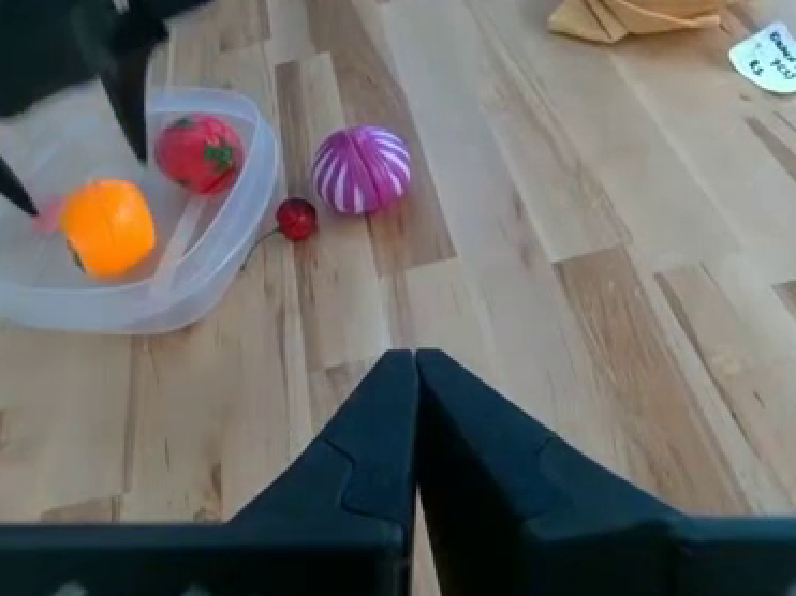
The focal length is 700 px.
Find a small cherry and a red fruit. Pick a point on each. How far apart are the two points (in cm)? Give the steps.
Small cherry: pixel (295, 215), depth: about 40.0 cm
Red fruit: pixel (200, 153), depth: about 41.6 cm
Difference in the image plane: about 6.9 cm
Depth difference = 41.6 - 40.0 = 1.6 cm
Straight-line distance = sqrt(difference in the image plane^2 + depth difference^2) = sqrt(6.9^2 + 1.6^2) = 7.1 cm
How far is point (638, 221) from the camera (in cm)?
36.6
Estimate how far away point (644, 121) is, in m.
0.41
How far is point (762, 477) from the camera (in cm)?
27.1
